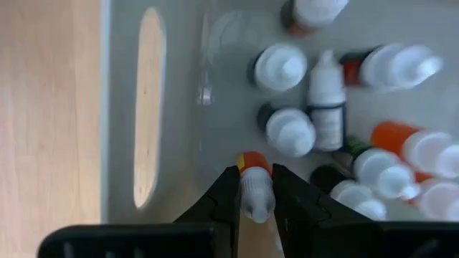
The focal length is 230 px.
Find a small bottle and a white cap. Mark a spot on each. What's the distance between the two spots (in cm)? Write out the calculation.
Small bottle: pixel (327, 94), depth ≈ 11.2 cm
White cap: pixel (290, 132), depth ≈ 10.4 cm
Offset across the image ≈ 2.7 cm
Depth offset = 11.2 − 10.4 = 0.8 cm
Straight-line distance = √(offset across the image² + depth offset²) = √(2.7² + 0.8²) = 2.8 cm
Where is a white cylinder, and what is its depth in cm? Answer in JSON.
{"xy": [383, 174], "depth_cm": 9.5}
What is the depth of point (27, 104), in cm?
12.8
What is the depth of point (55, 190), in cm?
13.9
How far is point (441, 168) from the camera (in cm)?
9.5
